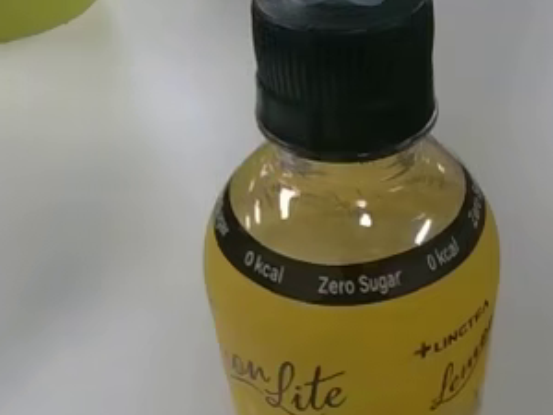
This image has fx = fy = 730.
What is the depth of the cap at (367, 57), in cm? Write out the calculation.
True size ≈ 2.8 cm
Edge pixels: (258, 60), (433, 56)
Size in the image = √((433 − 258)² + (60 − 56)²) = 175 px
Distance from the camera = focal length × true size / size in the image = 730 × 2.8 / 175 = 11.7 cm
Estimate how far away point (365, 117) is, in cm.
11.6
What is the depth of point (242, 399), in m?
0.16
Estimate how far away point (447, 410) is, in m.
0.16
